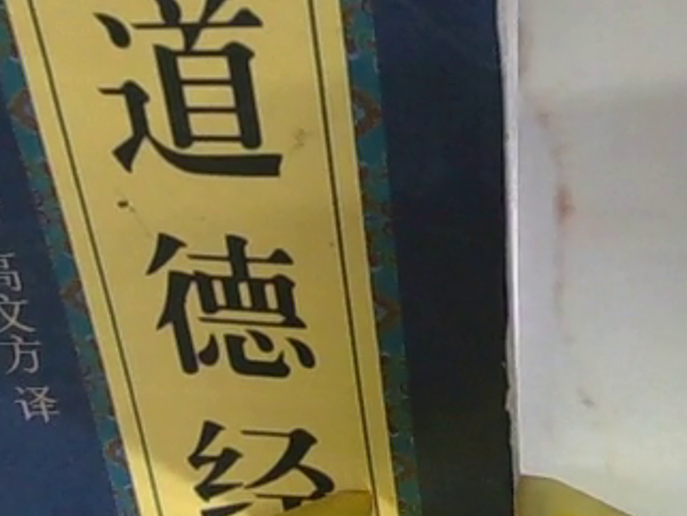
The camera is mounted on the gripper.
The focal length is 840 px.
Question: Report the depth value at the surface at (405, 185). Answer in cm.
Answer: 7.7 cm

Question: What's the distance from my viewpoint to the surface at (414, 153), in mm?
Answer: 76 mm

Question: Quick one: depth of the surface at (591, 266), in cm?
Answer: 8.7 cm

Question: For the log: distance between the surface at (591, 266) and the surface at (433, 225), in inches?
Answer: 0.8 in

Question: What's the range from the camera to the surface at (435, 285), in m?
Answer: 0.080 m

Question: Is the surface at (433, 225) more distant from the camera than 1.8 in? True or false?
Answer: true

